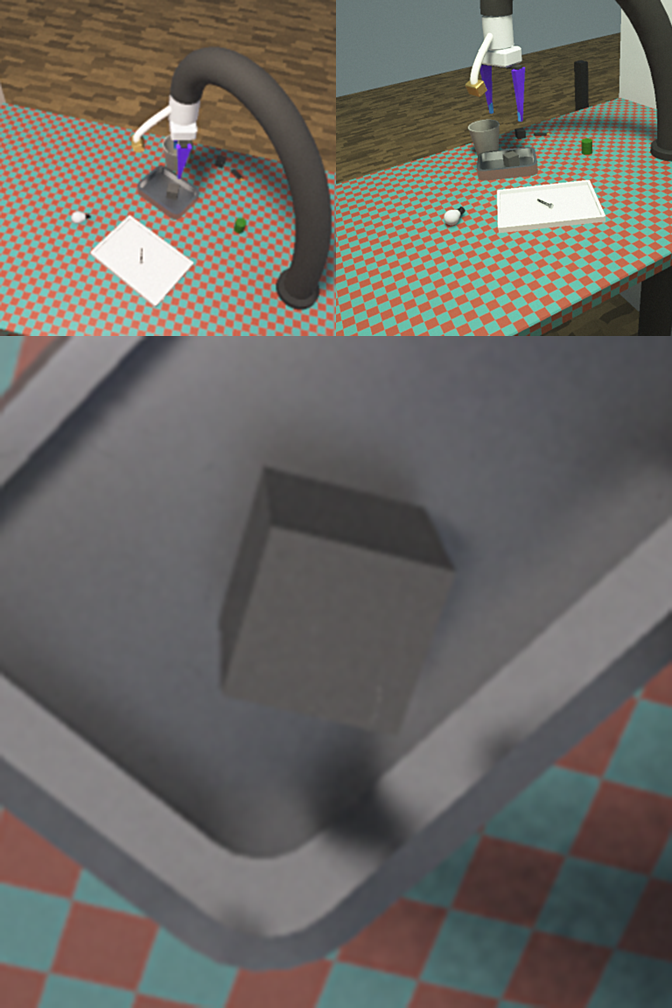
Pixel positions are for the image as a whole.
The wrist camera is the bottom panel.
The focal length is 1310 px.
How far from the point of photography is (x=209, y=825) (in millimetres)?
235

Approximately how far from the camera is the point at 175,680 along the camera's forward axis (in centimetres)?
22.2

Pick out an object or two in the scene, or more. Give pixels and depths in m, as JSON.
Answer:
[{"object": "tray", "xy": [385, 375], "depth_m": 0.201}, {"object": "block", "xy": [330, 600], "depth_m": 0.188}]

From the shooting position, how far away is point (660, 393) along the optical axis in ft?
0.678

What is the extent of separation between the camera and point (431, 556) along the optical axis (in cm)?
19.1

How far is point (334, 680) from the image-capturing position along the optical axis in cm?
19.3
